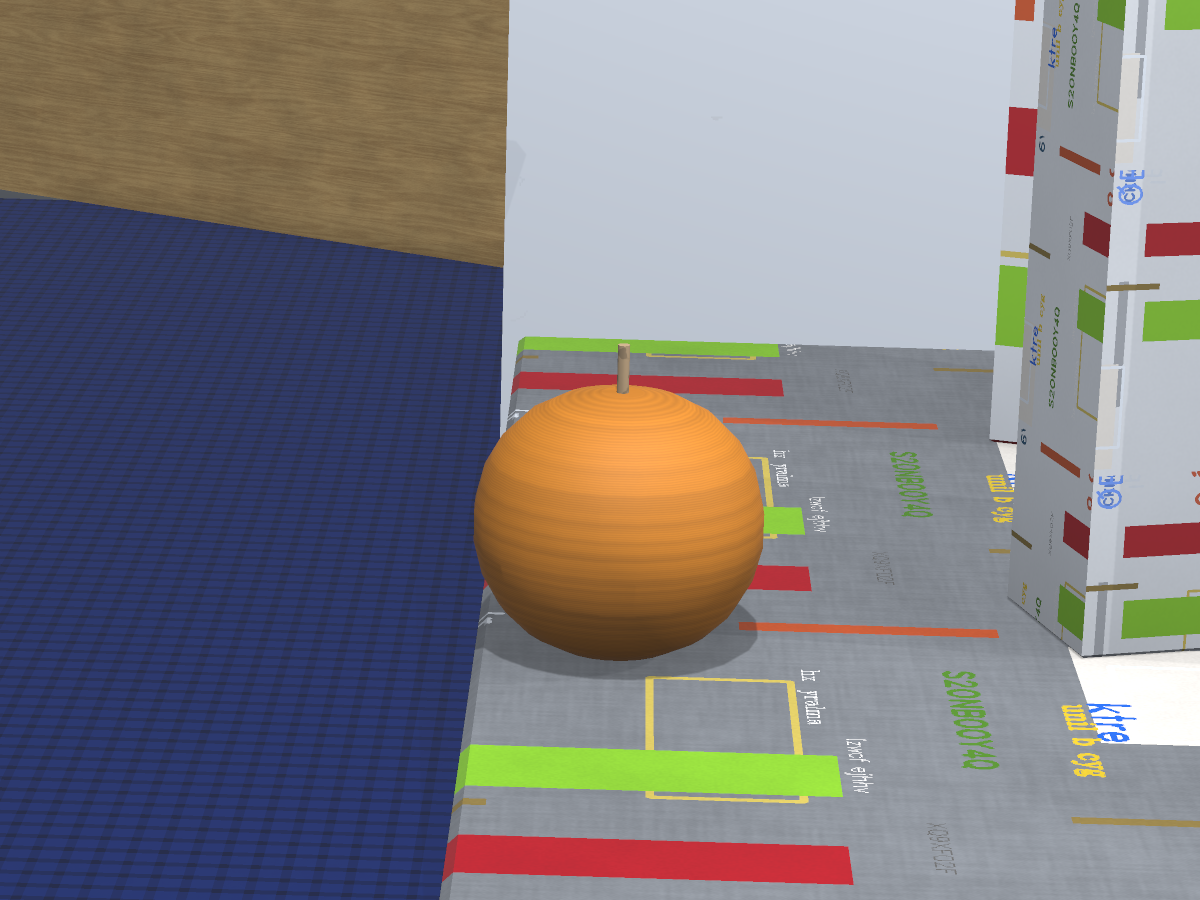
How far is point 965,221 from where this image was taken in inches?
46.48

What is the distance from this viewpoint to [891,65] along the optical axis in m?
1.17

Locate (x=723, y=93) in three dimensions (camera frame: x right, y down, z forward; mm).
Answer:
(40, -115, 1170)

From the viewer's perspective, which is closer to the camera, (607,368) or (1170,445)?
(1170,445)

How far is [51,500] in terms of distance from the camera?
3794 mm

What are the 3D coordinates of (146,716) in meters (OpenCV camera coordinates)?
(-0.398, 0.234, 3.170)

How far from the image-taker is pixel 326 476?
391.0cm

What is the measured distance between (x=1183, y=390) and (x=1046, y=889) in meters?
0.15

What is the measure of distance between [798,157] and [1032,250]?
0.40 meters

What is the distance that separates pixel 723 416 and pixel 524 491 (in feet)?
0.72

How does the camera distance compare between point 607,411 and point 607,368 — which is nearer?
point 607,411

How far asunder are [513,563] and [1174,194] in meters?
0.16

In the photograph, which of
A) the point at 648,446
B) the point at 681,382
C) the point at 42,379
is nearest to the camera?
the point at 648,446

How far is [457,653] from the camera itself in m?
3.36

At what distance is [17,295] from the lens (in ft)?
15.34

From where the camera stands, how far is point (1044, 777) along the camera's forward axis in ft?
2.29

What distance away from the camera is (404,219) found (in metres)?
4.97

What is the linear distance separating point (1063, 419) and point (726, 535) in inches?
3.30

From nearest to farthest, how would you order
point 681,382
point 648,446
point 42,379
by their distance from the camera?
1. point 648,446
2. point 681,382
3. point 42,379

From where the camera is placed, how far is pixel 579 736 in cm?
71.2

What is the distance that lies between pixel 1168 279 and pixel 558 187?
17.87 inches

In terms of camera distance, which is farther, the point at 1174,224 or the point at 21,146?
the point at 21,146

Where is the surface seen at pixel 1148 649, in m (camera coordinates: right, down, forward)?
(0.117, 0.043, 0.770)
